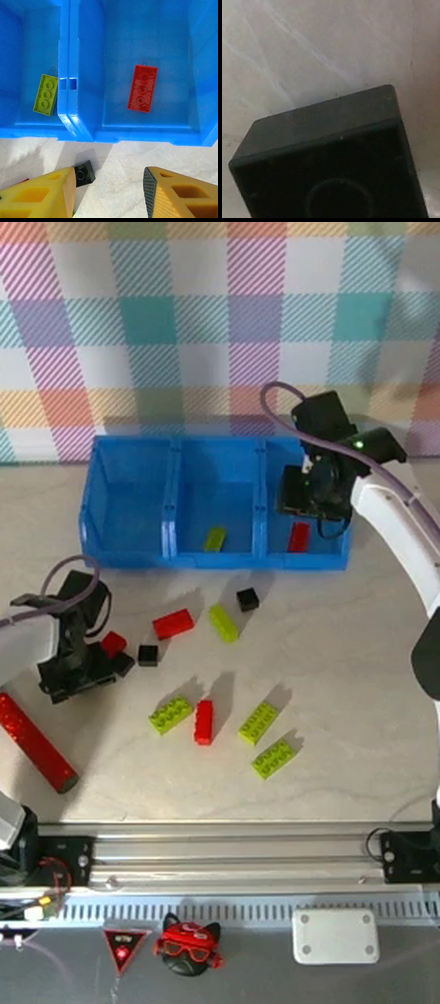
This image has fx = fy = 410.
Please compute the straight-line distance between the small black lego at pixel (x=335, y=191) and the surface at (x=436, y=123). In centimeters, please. 3.0 centimeters
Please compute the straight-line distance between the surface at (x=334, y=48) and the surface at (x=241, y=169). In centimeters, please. 3.2 centimeters
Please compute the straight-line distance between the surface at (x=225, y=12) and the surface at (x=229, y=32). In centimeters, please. 0.4 centimeters
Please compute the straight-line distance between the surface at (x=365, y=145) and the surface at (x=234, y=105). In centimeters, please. 3.6 centimeters
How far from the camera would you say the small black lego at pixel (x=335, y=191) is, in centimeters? 7.9 centimeters
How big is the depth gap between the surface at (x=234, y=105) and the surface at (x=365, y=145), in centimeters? 2.2 centimeters
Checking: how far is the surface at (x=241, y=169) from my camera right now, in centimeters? 7.7 centimeters
